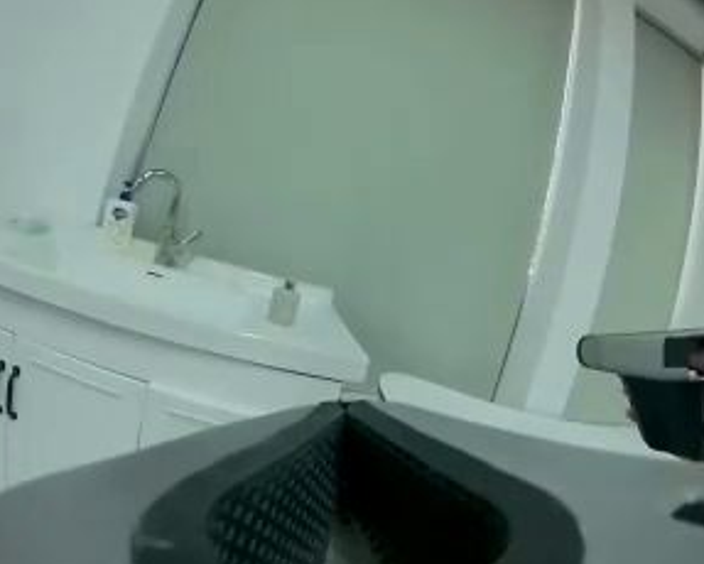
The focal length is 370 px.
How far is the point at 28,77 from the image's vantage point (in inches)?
34.00

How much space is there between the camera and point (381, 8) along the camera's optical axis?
3.945 feet

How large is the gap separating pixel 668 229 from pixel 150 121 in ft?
8.06

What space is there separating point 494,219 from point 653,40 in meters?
1.51

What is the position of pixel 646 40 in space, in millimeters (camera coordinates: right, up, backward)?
(1628, 1235, -1444)

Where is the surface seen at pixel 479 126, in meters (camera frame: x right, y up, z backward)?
(0.519, 0.612, -1.358)

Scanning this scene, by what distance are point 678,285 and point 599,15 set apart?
146.2 cm

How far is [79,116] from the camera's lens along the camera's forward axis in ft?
3.04

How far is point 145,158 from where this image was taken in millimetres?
1138

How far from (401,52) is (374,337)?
110.1 cm

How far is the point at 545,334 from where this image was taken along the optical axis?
1374 mm

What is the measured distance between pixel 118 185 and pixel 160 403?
797 mm

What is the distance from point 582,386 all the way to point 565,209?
2.823 feet

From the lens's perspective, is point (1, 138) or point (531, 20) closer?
point (1, 138)

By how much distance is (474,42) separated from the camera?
1.30 metres

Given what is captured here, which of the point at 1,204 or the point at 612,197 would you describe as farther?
the point at 612,197

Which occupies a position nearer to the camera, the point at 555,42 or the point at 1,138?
the point at 1,138

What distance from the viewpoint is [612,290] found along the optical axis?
1588mm

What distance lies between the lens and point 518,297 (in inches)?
59.70

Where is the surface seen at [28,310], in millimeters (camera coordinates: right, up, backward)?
(-612, -75, -572)

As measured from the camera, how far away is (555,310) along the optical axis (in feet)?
4.45
